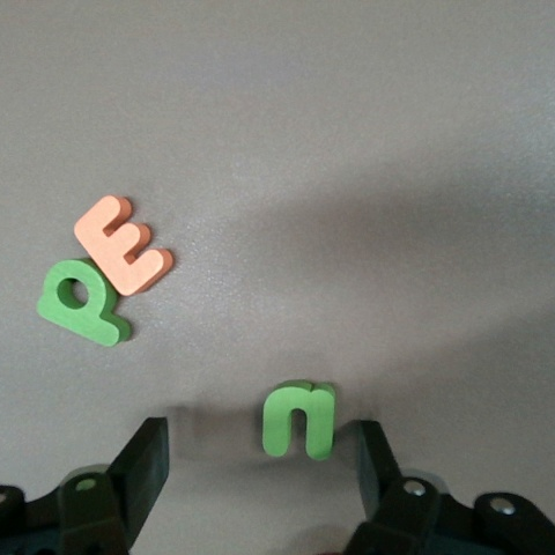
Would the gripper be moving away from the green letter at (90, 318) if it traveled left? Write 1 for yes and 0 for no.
0
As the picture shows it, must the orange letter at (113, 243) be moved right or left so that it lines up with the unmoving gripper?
right
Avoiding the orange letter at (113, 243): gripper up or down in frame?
down
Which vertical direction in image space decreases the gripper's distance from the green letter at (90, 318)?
up
